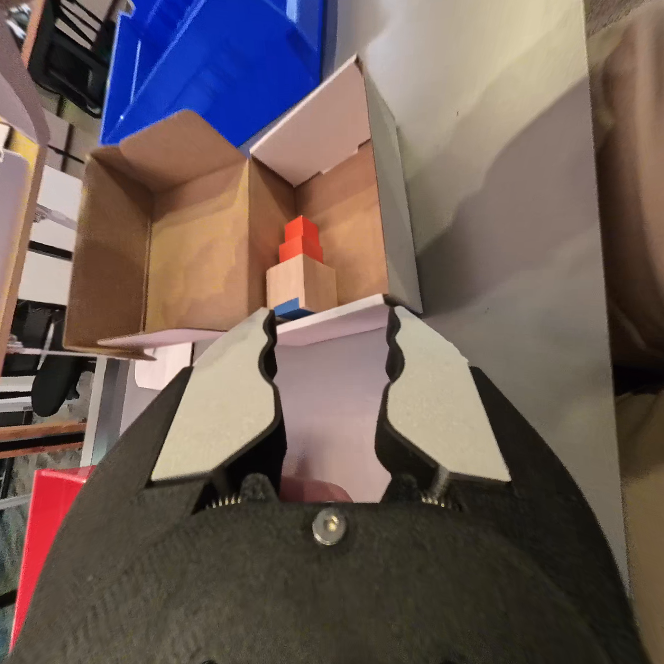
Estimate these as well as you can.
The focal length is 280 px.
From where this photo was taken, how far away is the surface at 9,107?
Looks like 11.9 cm.

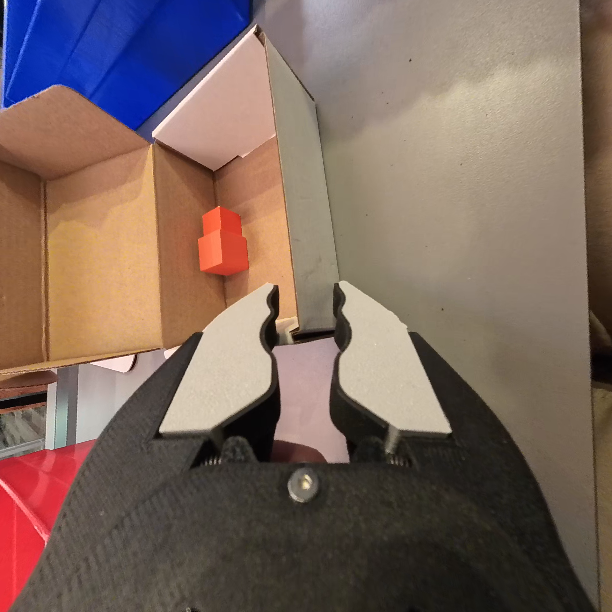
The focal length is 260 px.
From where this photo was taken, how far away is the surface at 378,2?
Looks like 14.7 cm.

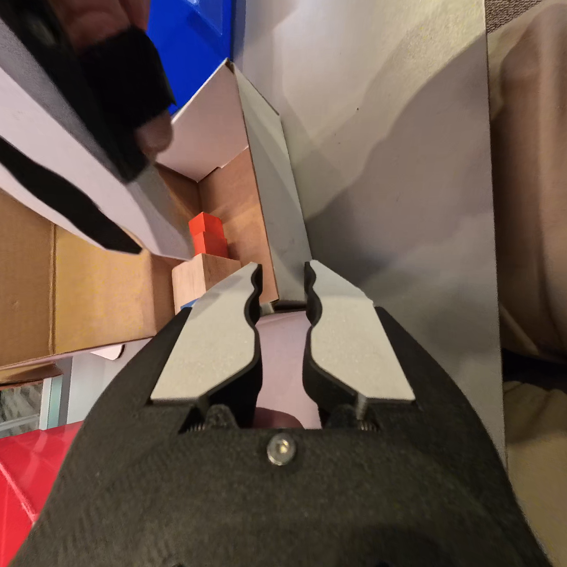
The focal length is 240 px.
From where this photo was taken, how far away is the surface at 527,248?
Looks like 12.0 cm.

